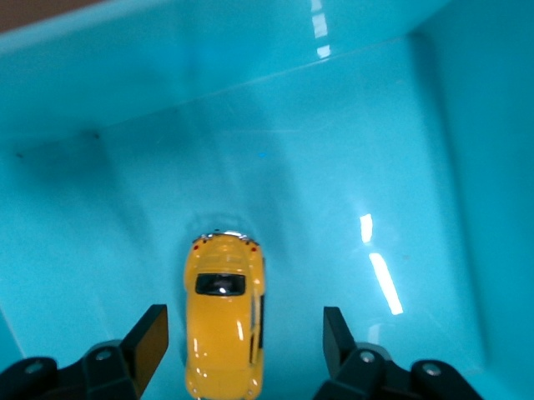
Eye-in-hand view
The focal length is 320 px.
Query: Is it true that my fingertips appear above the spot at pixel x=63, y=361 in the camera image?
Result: Yes.
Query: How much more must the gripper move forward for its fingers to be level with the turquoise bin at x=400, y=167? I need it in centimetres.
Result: About 3.7 centimetres.
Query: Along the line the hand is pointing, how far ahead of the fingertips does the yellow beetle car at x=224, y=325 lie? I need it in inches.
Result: About 0.7 inches.
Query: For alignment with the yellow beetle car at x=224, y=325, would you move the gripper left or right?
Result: Left.
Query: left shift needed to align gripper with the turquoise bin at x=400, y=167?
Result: No.
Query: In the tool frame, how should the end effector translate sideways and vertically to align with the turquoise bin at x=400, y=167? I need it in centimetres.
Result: Right: 9.0 centimetres, up: 7.6 centimetres.
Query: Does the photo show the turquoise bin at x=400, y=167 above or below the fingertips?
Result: Above.
